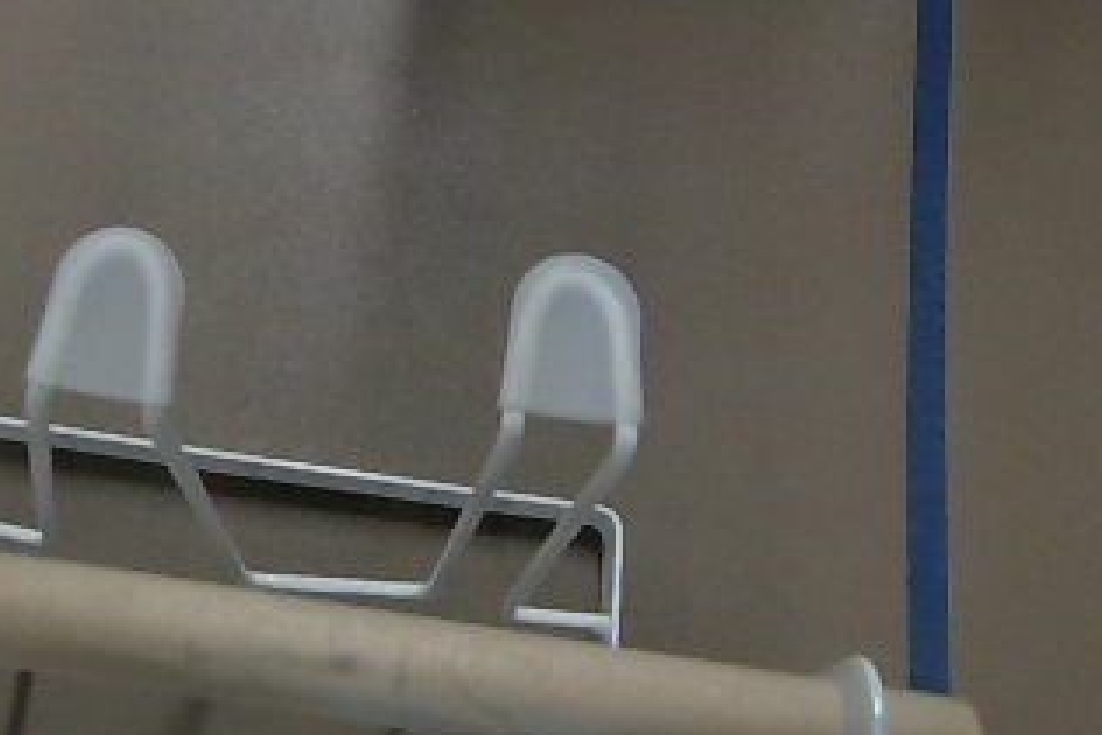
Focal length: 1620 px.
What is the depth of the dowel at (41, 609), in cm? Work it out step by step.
True span ≈ 1.4 cm
Endpoints: (32, 668), (50, 557)
Apparent span = √((50 - 32)² + (668 - 557)²) = 112 px
Depth = focal length × true span / apparent span = 1620 × 1.4 / 112 = 20.2 cm
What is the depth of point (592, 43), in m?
0.442
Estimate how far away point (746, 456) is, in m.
0.396
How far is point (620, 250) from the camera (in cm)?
41.7
